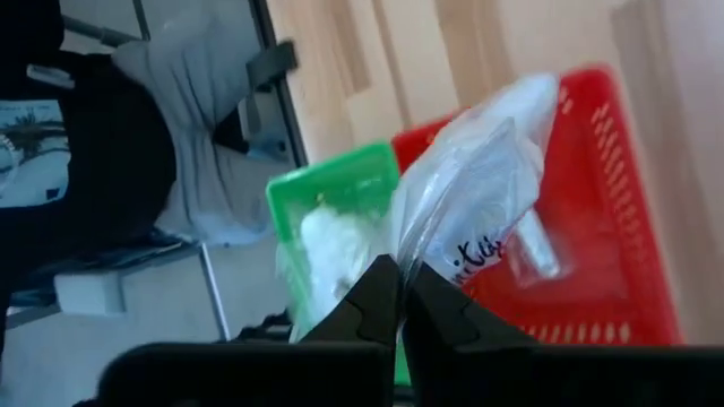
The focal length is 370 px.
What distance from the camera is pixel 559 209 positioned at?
0.222 meters

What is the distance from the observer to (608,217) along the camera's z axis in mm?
209

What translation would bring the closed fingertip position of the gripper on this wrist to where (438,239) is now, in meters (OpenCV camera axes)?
(0.013, -0.008, 0.006)

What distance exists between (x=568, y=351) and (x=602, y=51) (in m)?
0.223

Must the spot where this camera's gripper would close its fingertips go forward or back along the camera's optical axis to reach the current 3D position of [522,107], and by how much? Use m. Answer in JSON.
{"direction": "forward", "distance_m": 0.020}

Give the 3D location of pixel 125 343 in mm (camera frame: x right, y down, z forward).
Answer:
(-1488, 861, 2268)

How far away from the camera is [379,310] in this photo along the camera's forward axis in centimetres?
7.0

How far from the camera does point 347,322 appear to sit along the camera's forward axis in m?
0.065

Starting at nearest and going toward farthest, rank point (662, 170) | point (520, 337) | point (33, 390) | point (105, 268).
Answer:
point (520, 337) < point (662, 170) < point (105, 268) < point (33, 390)

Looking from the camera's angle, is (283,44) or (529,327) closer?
(529,327)

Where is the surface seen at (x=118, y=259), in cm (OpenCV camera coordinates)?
(-61.0, 13.5, 90.5)

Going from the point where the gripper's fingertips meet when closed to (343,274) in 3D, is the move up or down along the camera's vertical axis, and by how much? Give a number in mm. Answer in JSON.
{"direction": "down", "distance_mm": 27}

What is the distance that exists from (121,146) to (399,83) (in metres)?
0.644

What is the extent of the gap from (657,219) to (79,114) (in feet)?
2.690

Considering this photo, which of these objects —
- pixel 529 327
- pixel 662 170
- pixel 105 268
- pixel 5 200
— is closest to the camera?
pixel 662 170

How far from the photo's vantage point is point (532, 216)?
22.4cm

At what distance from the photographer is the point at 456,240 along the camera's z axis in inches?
4.63

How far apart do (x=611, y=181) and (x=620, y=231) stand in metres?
0.031

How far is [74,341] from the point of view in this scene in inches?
103.47

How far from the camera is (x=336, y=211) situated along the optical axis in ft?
0.885

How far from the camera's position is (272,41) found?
1.065ft

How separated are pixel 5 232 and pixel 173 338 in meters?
1.629

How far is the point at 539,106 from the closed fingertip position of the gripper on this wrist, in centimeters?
7.7

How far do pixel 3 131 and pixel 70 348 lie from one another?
2.887 metres

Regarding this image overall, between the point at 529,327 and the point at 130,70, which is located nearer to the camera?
the point at 529,327

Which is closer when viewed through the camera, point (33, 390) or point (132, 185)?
point (132, 185)

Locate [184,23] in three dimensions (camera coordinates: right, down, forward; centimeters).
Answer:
(-36.7, -37.4, 74.8)
